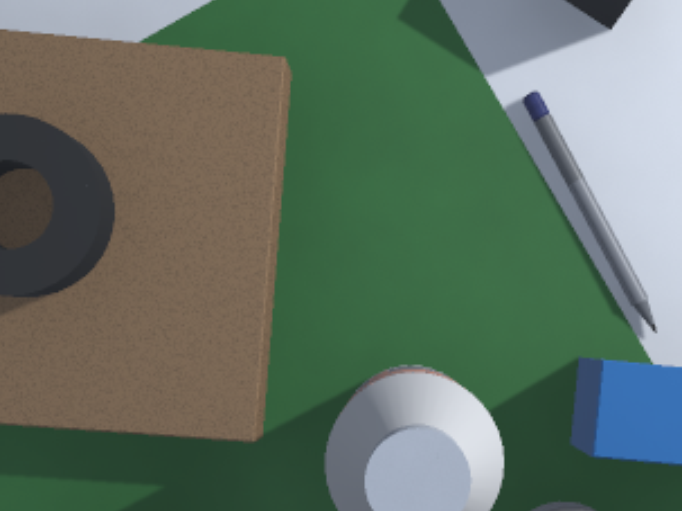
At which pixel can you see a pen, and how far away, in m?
(588, 205), 0.417 m

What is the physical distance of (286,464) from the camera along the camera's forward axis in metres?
0.42

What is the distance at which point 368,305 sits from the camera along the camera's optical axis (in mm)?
426

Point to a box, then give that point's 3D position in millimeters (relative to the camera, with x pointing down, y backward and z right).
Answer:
(79,343), at (34, -405, -98)

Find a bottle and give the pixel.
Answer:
(415,460)

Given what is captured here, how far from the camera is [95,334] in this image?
405 millimetres

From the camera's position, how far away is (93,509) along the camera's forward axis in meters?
0.43
